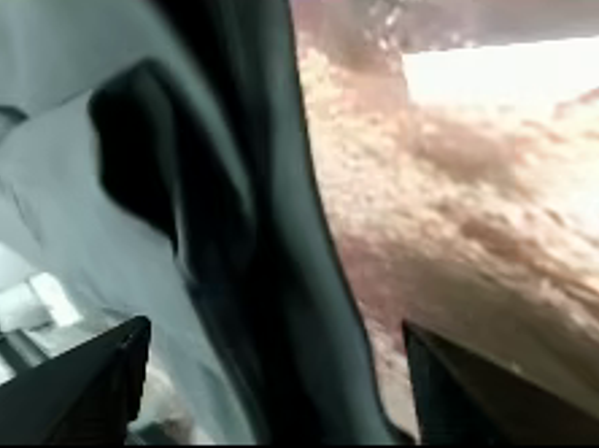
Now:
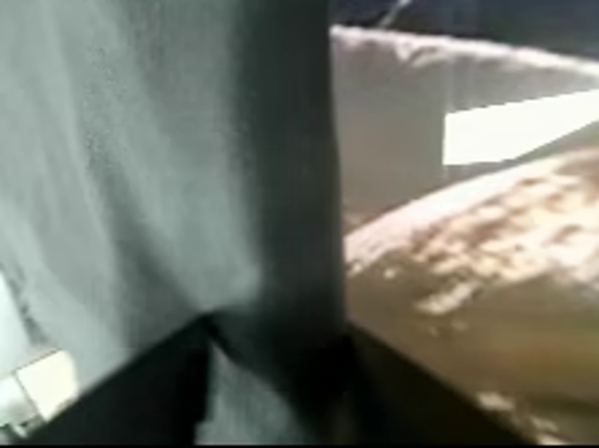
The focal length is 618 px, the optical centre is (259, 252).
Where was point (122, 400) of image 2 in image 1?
on the gripper
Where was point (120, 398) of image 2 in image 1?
on the gripper
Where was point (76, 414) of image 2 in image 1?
on the gripper
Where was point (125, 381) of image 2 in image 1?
on the gripper
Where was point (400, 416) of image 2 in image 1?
on the gripper
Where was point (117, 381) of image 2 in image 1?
on the gripper
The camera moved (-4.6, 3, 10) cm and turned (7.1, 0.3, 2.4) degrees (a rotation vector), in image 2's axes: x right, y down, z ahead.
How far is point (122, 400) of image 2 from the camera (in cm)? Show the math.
Match in image 1: it moves with the camera, so can't triangulate
Estimated depth ~ 11.3 cm
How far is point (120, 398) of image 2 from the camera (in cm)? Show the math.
Match in image 1: it moves with the camera, so can't triangulate
Estimated depth ~ 11.4 cm
